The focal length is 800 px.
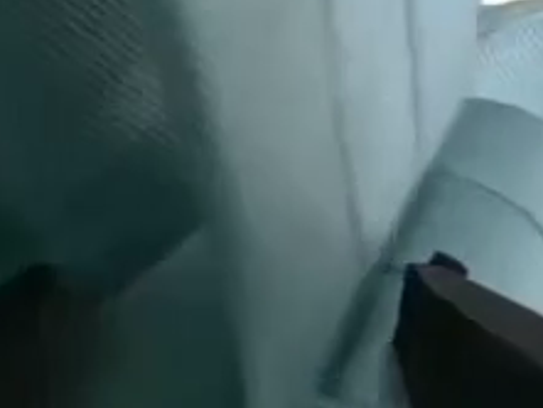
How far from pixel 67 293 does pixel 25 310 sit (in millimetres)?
23

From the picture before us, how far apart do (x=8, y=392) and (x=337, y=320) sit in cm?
5.0

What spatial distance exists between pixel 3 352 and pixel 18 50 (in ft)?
0.146

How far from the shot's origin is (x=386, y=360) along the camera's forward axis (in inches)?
4.63

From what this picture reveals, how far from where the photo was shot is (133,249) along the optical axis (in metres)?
0.109

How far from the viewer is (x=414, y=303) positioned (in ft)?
0.339

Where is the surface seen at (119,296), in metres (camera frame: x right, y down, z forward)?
(-0.021, 0.013, 0.109)

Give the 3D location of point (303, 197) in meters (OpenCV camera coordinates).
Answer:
(0.003, -0.001, 0.100)

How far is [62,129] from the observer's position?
0.107 m

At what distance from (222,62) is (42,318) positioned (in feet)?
0.121

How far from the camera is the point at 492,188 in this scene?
0.143 m

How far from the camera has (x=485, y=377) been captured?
88 mm

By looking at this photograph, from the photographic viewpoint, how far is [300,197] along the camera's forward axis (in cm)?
10.0

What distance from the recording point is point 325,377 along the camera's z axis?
4.50 inches

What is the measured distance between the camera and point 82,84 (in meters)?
0.105

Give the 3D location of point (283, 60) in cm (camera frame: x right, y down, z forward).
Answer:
(0.1, -1.7, 9.2)
